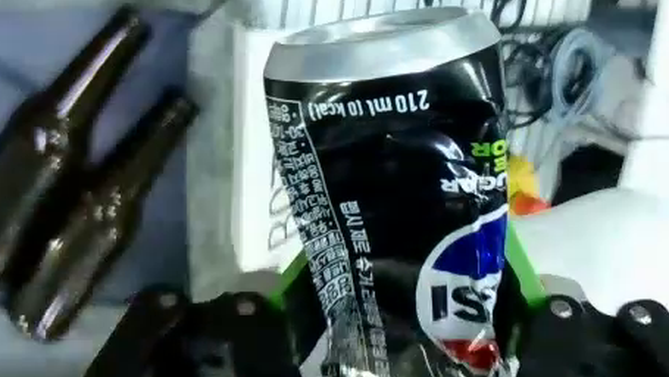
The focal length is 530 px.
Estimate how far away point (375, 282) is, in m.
0.11
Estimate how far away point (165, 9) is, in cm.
31.7
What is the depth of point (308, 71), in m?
0.10
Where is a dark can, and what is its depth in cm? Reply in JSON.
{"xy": [385, 103], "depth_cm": 9.4}
